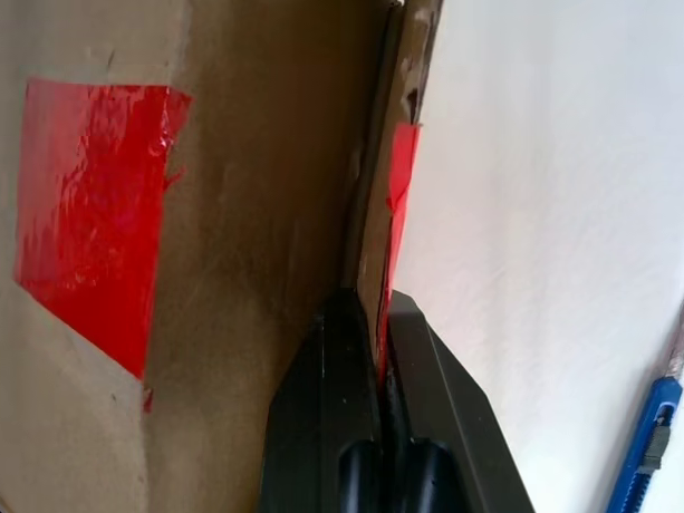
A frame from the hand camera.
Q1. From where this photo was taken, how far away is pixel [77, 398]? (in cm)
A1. 9.2 cm

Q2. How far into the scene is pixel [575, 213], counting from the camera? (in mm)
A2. 171 mm

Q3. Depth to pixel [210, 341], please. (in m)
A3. 0.084 m

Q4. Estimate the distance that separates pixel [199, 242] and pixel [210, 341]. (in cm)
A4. 1.9 cm

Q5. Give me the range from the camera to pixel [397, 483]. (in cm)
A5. 6.1 cm

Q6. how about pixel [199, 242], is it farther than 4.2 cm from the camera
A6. yes

